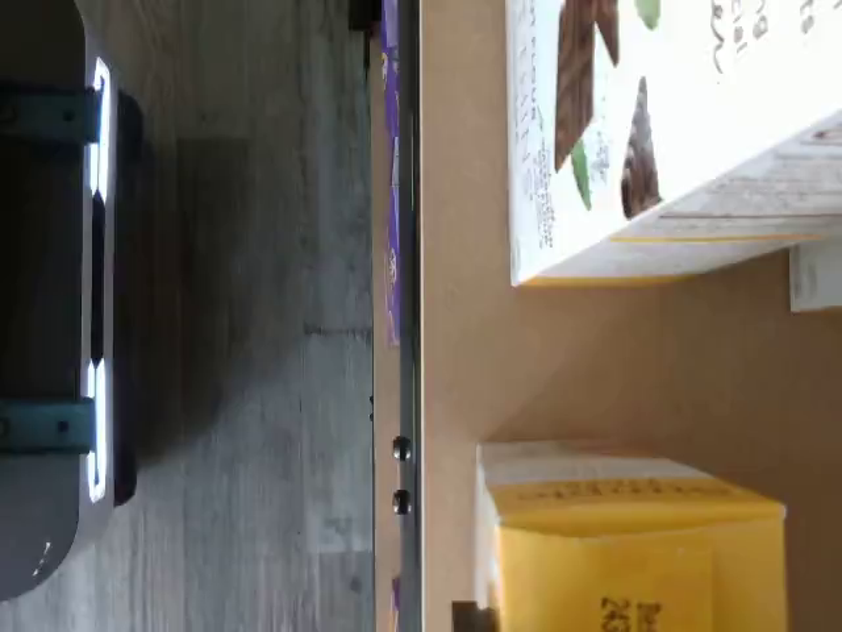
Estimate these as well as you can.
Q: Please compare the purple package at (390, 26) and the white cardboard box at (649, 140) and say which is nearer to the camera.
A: Looks like the white cardboard box.
